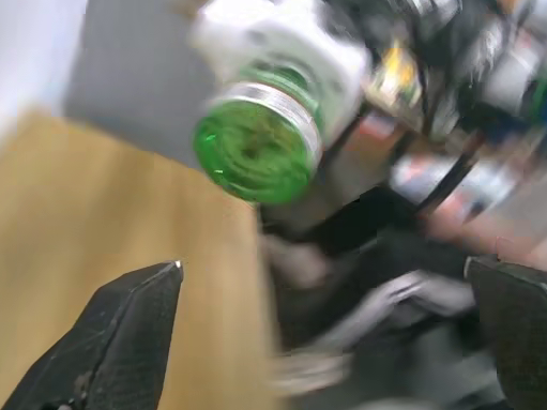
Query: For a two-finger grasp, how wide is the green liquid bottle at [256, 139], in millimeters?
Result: 42 millimeters
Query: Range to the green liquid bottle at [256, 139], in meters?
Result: 0.147 meters
